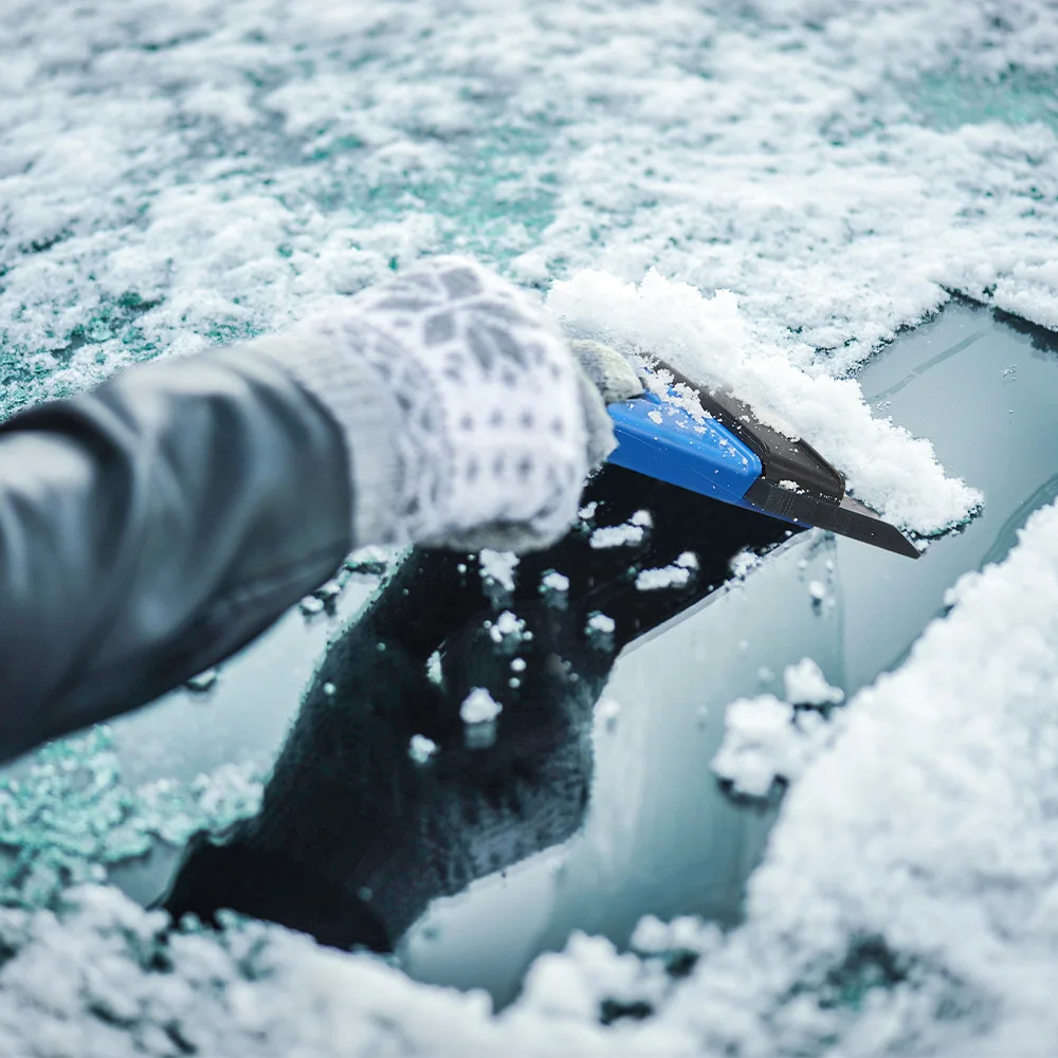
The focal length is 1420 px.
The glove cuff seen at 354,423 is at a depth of 44.6 centimetres.
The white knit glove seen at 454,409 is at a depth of 45.8 centimetres.
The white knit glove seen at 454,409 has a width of 10.2 centimetres.
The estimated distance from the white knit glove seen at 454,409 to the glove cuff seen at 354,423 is 3.3 centimetres.
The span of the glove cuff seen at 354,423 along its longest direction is 7.6 centimetres.
